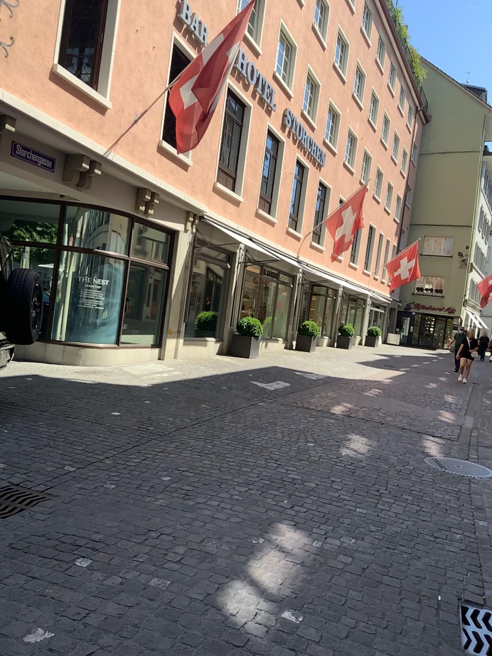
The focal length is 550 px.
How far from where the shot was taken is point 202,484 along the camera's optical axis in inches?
164

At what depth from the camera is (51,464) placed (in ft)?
14.1

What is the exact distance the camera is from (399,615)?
2697mm

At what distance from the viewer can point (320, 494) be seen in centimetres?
427

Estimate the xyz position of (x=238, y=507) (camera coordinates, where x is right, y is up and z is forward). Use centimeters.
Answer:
(-6, -125, 377)

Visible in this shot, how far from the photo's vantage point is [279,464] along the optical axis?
495 centimetres

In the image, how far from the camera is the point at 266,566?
296cm

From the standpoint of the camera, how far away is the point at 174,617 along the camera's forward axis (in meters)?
2.36

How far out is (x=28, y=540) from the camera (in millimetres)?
2941

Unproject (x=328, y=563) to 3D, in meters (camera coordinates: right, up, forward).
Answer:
(0.46, -1.35, 3.12)

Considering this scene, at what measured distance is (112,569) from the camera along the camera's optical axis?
271cm

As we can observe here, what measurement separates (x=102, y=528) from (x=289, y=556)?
1.10 metres

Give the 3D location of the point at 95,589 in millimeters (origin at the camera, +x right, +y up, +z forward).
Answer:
(-694, -1201, 2500)

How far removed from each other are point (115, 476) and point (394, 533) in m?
2.07
